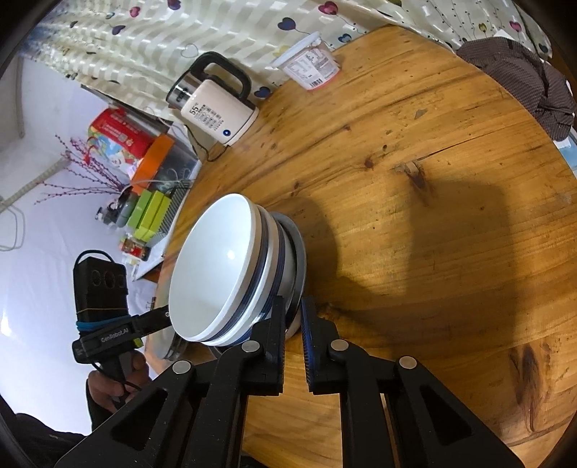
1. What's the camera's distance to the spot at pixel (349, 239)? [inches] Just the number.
6.5
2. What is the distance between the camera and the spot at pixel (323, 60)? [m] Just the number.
0.284
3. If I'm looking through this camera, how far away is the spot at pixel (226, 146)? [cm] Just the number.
56.0
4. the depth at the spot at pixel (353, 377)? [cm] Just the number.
5.9
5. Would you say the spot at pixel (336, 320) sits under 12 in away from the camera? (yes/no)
yes
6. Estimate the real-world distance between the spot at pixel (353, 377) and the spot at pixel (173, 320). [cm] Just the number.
14.2
